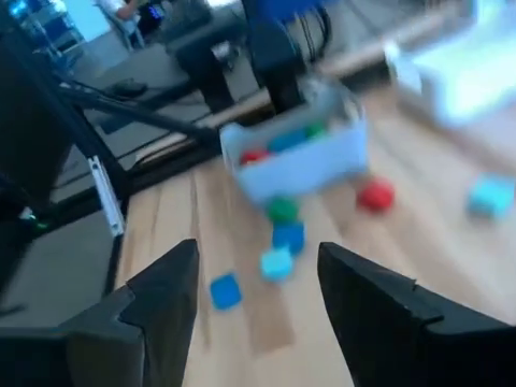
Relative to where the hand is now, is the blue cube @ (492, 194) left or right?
right
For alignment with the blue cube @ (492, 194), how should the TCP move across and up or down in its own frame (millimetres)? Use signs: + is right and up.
[262, -67]
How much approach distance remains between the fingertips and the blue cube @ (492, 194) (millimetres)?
237
